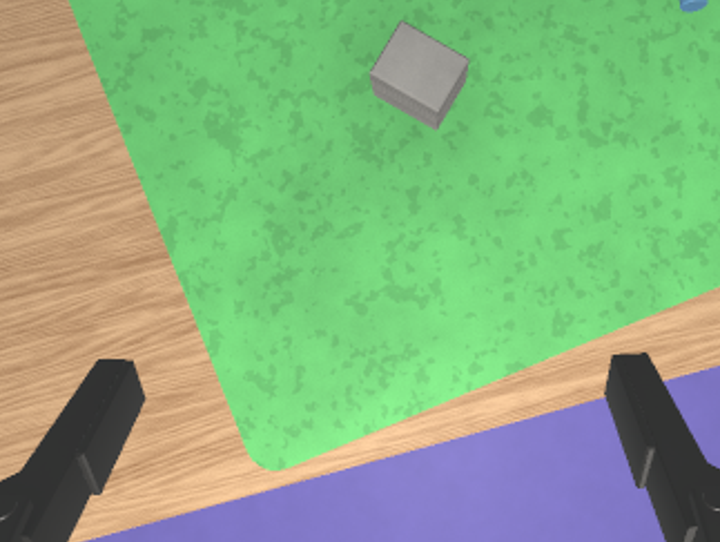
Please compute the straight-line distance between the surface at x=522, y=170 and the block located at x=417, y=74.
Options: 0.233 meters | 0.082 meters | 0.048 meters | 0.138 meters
0.082 meters
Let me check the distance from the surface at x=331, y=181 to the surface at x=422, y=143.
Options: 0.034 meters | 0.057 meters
0.057 meters
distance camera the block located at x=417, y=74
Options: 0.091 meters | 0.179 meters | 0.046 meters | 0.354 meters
0.354 meters
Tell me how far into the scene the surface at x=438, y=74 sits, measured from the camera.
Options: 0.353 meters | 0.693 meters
0.353 meters
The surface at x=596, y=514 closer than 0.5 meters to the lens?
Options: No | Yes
No
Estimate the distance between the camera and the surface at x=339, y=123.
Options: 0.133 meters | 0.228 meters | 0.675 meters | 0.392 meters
0.392 meters
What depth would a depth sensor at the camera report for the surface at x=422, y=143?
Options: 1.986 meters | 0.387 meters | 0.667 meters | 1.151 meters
0.387 meters
